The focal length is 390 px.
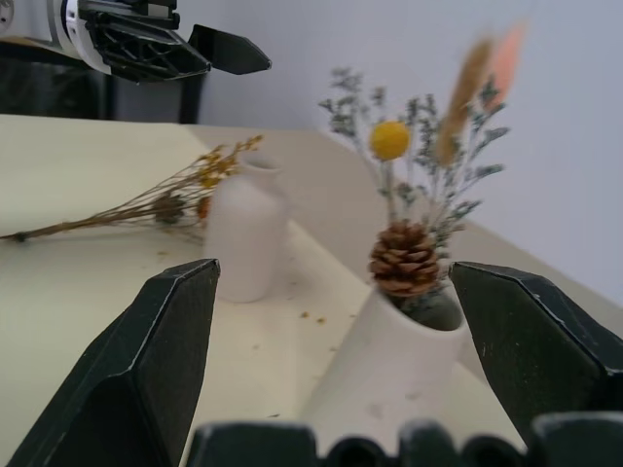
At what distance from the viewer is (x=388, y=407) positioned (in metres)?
0.21

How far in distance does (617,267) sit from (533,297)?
690 millimetres

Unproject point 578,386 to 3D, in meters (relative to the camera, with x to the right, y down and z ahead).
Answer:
(0.044, 0.025, 0.061)

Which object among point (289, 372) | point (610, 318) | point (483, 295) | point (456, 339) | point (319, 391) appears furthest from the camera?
point (610, 318)

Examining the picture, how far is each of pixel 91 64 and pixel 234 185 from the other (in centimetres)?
13.7

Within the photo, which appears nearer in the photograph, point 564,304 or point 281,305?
point 564,304

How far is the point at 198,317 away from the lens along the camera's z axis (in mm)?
85

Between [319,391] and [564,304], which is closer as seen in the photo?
[564,304]

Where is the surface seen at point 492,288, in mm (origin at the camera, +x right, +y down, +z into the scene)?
(42, 13, 85)

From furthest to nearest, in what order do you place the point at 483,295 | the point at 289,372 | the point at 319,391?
the point at 289,372 > the point at 319,391 > the point at 483,295

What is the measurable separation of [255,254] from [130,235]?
17.0cm

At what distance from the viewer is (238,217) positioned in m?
0.34

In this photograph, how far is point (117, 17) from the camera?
0.844ft

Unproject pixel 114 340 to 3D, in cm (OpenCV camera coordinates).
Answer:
(-3.1, 1.8, 6.2)

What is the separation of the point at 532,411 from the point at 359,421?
0.17 meters

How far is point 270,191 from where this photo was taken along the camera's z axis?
1.119 ft

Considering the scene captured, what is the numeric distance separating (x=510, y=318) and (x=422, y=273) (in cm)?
12.3

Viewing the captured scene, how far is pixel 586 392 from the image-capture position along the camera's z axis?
0.197 feet

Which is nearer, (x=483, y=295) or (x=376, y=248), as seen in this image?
(x=483, y=295)

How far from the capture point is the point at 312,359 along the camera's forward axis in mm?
353

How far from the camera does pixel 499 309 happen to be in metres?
0.08

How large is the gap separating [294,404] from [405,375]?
0.13 meters

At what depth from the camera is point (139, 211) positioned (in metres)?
0.45
